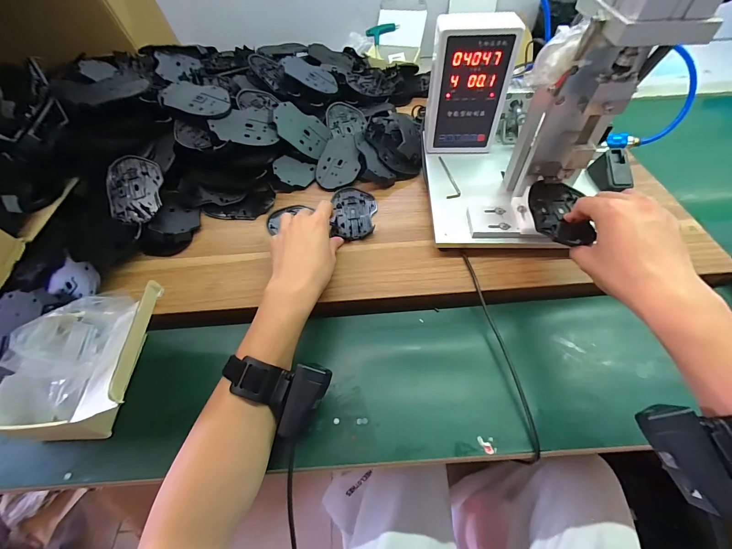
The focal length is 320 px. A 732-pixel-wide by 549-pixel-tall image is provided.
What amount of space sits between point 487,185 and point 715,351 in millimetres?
333

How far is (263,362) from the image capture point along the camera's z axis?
31.2cm

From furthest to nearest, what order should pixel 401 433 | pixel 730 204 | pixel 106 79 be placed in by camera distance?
pixel 730 204 → pixel 106 79 → pixel 401 433

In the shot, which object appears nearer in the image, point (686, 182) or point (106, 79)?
point (106, 79)

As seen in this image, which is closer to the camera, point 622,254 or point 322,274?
point 622,254

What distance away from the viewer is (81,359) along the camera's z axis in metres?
0.34

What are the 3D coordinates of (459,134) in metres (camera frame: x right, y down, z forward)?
(0.152, -0.229, 0.531)

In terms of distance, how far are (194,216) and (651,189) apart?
0.72 metres

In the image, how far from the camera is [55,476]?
0.34m

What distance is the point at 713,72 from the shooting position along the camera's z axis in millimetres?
826

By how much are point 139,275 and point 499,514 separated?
2.161 feet

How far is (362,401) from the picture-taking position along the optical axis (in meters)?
0.37

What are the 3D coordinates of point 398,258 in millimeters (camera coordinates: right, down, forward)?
(46, -23, 459)

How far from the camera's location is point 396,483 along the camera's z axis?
0.44 metres

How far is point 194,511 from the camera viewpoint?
0.27 m

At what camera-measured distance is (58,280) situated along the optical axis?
0.43 m

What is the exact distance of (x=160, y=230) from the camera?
1.527 feet

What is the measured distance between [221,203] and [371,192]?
0.800 feet

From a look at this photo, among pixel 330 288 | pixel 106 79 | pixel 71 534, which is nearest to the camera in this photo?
pixel 330 288

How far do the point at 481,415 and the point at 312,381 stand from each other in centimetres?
19.1

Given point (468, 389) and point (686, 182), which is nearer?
point (468, 389)

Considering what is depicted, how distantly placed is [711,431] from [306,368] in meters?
0.32

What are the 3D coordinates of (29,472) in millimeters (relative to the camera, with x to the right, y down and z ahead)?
(-364, 214, 350)
